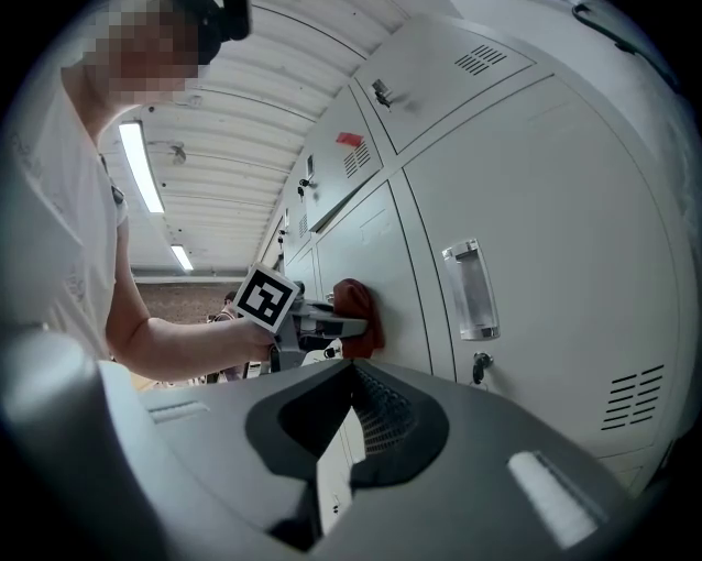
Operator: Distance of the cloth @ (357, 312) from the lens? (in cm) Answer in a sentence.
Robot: Seen from the camera, the cloth @ (357, 312) lies at a depth of 25.0 centimeters.
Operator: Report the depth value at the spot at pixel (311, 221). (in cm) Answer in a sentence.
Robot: From the viewpoint of this photo, the spot at pixel (311, 221) is 42.4 centimeters away.
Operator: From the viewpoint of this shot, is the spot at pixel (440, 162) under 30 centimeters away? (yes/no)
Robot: yes
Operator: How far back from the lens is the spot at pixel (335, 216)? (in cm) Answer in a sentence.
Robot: The camera sees the spot at pixel (335, 216) at a depth of 36.9 centimeters.
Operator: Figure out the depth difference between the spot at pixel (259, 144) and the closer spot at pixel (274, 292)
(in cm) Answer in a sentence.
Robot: Behind the spot at pixel (274, 292), at a greater camera distance, sits the spot at pixel (259, 144), by 106.1 centimeters.
